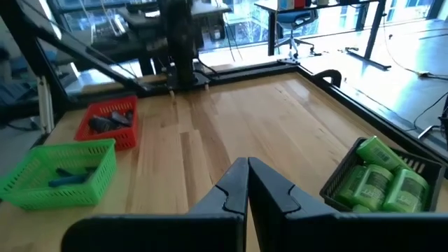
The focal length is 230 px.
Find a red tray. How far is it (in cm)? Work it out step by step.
Location: (123, 135)
Endpoints: (80, 123), (137, 123)
Span in pixels = 137 - 80 = 57 px
Physical span ≈ 12.1 cm
Depth = focal length × physical span / span in pixels = 230 × 12.1 / 57 = 48.8 cm
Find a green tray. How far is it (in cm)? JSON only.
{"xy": [25, 191], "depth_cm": 32.9}
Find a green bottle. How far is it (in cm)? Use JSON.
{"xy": [407, 197], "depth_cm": 27.4}
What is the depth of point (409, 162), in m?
0.336
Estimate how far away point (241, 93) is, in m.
0.657
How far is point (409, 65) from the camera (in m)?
2.807
